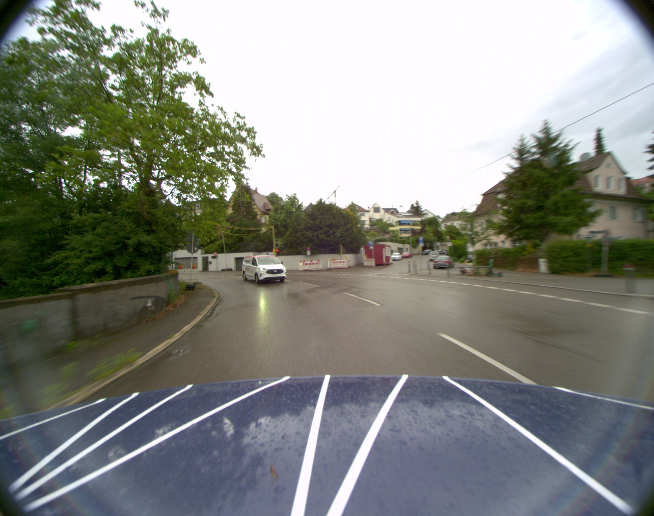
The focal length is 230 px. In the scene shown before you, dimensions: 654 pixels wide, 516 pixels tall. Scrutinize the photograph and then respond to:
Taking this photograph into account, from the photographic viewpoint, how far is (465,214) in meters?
15.5

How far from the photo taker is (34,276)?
12013 mm

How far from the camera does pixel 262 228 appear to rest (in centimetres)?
3803

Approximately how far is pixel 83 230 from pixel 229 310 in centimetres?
1014

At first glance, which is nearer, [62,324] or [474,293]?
[62,324]

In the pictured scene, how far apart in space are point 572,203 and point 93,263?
32379 mm

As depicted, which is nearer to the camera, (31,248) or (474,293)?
(474,293)

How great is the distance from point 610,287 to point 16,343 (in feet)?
55.9

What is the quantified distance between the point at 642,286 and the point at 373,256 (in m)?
24.1

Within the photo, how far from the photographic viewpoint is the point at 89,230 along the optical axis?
35.4 ft

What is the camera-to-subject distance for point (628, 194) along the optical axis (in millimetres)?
24516

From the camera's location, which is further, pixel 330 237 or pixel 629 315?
pixel 330 237

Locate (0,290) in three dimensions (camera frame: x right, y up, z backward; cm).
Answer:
(-2376, -218, -1665)

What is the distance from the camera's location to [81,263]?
10.5m

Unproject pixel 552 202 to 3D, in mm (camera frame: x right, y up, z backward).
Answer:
(17729, 4571, -18119)

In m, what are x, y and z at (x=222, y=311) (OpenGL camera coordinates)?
(-3.74, -1.80, -8.08)

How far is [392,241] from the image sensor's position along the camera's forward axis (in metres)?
56.1

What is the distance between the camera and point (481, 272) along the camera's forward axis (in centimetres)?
1503

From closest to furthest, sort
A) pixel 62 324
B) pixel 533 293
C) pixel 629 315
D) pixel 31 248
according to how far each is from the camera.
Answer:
1. pixel 62 324
2. pixel 629 315
3. pixel 533 293
4. pixel 31 248

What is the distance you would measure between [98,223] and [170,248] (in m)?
3.08

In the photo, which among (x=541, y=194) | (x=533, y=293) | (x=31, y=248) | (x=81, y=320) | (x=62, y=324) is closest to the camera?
(x=62, y=324)

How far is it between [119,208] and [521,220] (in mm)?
29925

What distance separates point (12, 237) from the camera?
1104 cm
